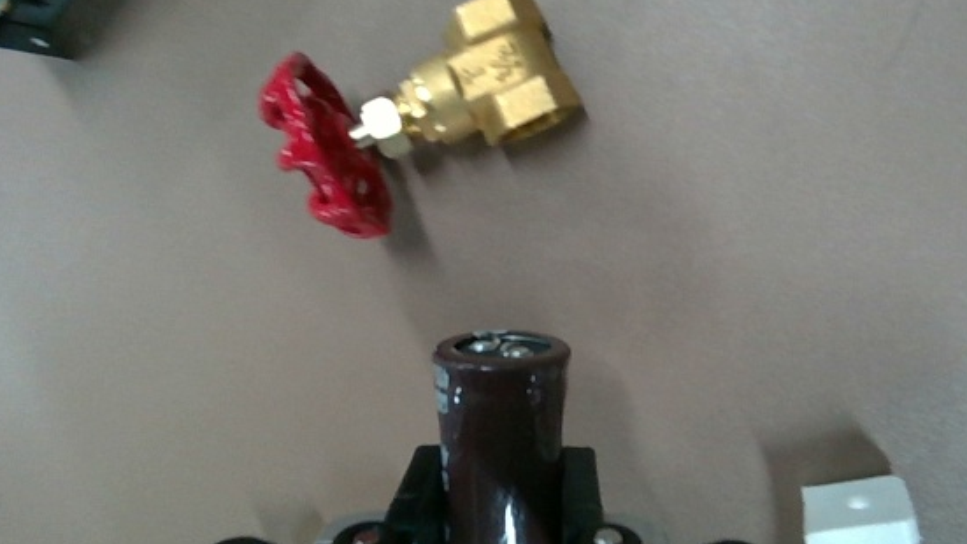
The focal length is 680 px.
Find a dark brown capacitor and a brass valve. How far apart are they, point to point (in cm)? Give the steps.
Dark brown capacitor: pixel (497, 501), depth ≈ 13.6 cm
Brass valve: pixel (453, 106), depth ≈ 17.3 cm
Offset across the image ≈ 8.8 cm
Depth offset = 17.3 − 13.6 = 3.7 cm
Straight-line distance = √(offset across the image² + depth offset²) = √(8.8² + 3.7²) = 9.5 cm
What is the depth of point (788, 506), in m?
0.188
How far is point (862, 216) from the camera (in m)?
0.175
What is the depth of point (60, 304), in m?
0.250
